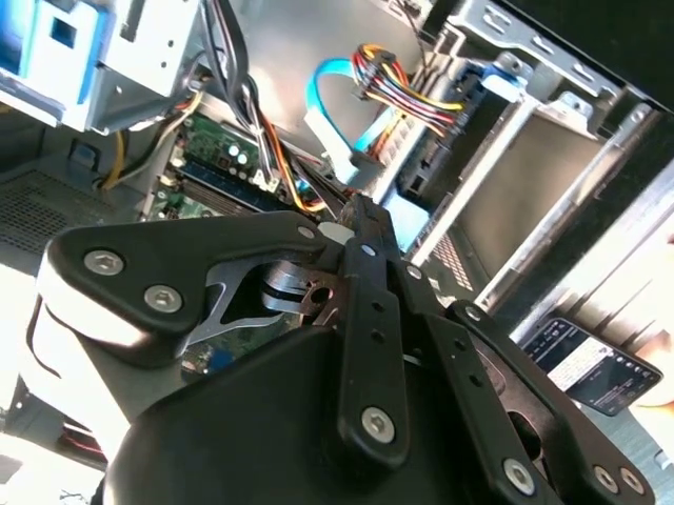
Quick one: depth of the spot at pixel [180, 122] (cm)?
Somewhere near 34.2 cm.
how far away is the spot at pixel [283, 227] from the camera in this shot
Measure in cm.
11.2 cm.
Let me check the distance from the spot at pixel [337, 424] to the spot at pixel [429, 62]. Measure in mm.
Roughly 280 mm in a straight line.
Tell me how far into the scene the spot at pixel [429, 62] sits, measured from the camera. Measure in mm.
286 mm, roughly.
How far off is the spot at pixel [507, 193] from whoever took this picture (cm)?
31.1 cm or so.
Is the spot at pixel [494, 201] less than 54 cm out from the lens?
yep
